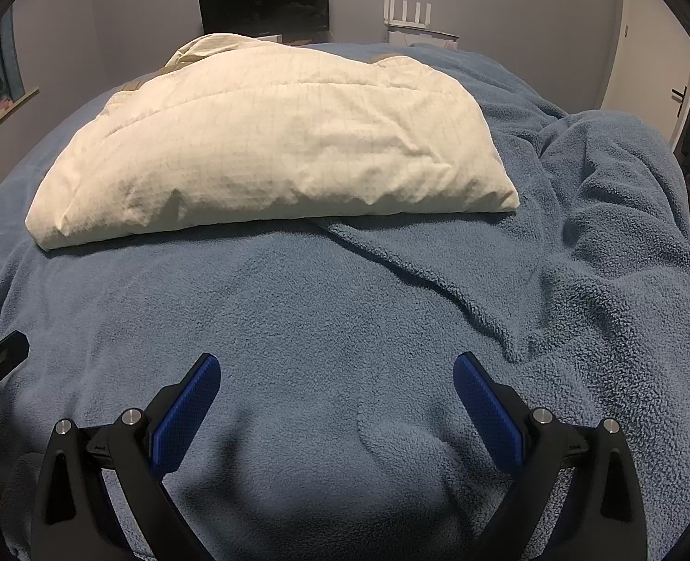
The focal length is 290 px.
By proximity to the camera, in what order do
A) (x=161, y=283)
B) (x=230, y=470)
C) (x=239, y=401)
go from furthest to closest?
(x=161, y=283), (x=239, y=401), (x=230, y=470)

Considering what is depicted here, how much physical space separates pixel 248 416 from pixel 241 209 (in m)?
0.137

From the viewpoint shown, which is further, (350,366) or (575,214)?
(575,214)

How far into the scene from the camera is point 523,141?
242mm

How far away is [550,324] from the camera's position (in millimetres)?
141

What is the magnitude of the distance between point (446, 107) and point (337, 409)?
239 millimetres

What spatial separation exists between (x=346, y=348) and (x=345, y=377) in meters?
0.017

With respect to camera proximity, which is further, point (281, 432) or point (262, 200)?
point (262, 200)

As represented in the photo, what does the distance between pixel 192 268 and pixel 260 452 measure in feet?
0.439

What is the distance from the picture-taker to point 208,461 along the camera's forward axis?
0.112m

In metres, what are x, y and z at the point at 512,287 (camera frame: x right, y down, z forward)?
(0.111, 0.005, 0.165)

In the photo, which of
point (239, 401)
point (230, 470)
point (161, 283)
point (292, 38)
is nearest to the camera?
point (230, 470)

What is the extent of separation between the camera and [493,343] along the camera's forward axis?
0.149 m

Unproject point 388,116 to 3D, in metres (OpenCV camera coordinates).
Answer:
(0.034, -0.125, 0.189)

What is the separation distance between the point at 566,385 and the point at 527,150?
248 millimetres

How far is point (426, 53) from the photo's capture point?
1.603 ft

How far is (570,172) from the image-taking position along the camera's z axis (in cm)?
21.3

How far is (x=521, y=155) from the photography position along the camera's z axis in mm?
232

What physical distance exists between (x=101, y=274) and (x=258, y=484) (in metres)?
0.209

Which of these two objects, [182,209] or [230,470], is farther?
[182,209]

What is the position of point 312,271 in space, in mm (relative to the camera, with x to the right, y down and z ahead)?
(-21, -6, 184)

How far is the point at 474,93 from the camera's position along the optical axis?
13.05 inches

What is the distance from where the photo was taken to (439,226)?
20.3 centimetres
